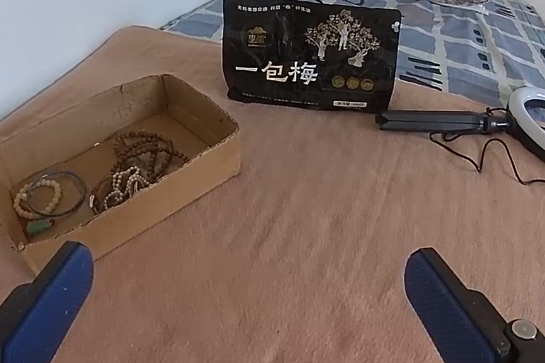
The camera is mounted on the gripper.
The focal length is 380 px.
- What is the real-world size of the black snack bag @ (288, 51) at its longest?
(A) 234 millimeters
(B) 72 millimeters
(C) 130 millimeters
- (A) 234 millimeters
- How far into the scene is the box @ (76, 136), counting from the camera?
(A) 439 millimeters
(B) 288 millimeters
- (A) 439 millimeters
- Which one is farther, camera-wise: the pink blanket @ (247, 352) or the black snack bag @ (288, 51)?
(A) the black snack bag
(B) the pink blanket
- (A) the black snack bag
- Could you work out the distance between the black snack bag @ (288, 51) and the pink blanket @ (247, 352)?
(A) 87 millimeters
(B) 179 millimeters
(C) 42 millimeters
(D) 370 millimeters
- (D) 370 millimeters
